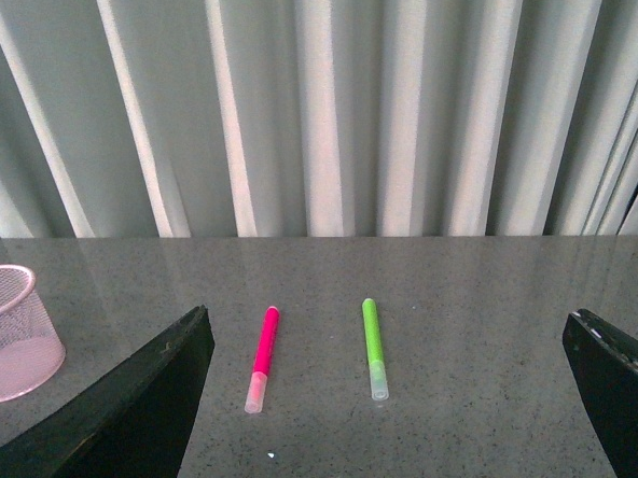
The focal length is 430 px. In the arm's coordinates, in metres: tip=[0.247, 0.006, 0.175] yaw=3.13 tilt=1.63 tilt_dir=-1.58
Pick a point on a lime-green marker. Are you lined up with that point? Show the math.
Lime-green marker: at (373, 347)
Where the gripper would land if it went straight down: below the image
Offset right in the image: about 0.012 m
Offset up in the image: about 0.263 m
Image right, in the arm's axes = (cos(yaw), sin(yaw)) = (cos(3.13), sin(3.13)) = (-1.000, 0.012)
Image up, in the arm's axes = (-sin(yaw), cos(yaw)) = (-0.012, -1.000)
Move = offset right * image right + offset up * image up = 0.012 * (-1.000, 0.012) + 0.263 * (-0.012, -1.000) = (-0.015, -0.263) m
Target = tip + move = (0.247, 0.006) + (-0.015, -0.263) = (0.232, -0.257) m
Length of the move = sqrt((-0.015)^2 + (-0.263)^2) = 0.263 m
Lined up (within 0.02 m)? 0.263 >= 0.02, so no
